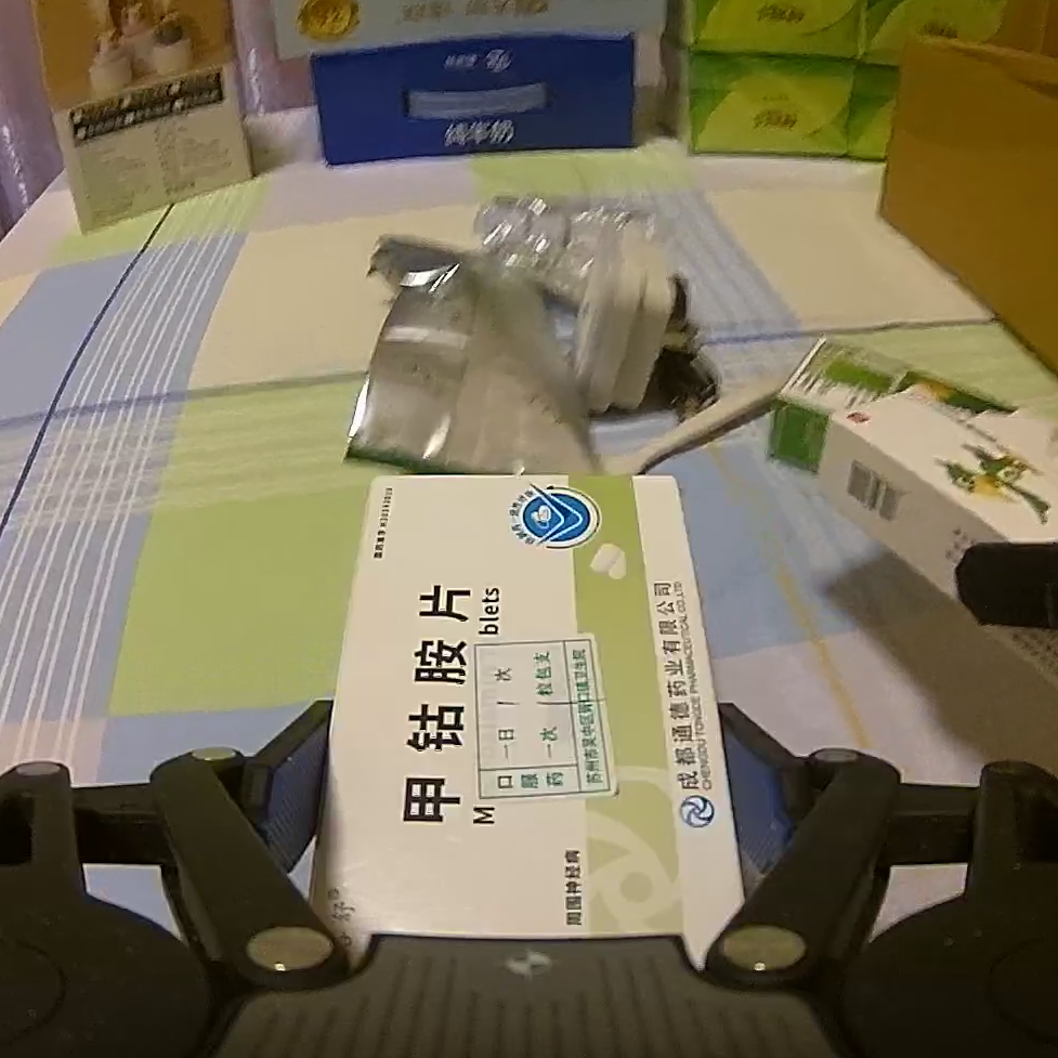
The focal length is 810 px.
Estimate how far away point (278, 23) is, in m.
0.445
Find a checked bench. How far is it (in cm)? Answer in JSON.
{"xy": [26, 567], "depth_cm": 26.0}
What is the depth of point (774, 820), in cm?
10.6
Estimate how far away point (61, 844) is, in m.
0.071
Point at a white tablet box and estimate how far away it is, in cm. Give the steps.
Pixel: (524, 687)
Edges: (334, 715), (717, 719)
Span in the image = √((717 − 334)² + (719 − 715)²) = 383 px
Actual span ≈ 6.7 cm
Depth = focal length × actual span / span in the image = 810 × 6.7 / 383 = 14.2 cm
